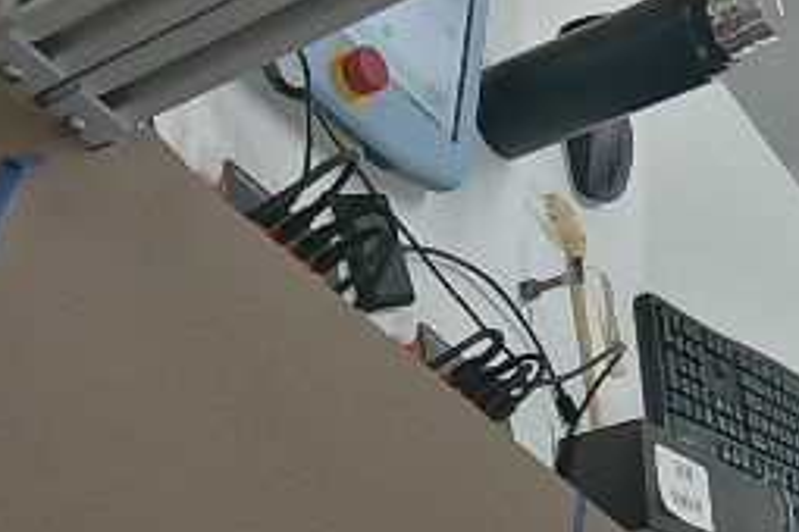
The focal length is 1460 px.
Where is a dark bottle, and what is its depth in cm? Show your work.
Pixel: (650, 51)
Edge pixels: (610, 16), (646, 103)
Span in pixels = √((646 - 610)² + (103 - 16)²) = 94 px
Actual span ≈ 6.5 cm
Distance from the camera = focal length · actual span / span in pixels = 1460 · 6.5 / 94 = 101.0 cm
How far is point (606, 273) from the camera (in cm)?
117.8
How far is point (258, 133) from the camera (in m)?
0.836
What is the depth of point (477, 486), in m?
0.752
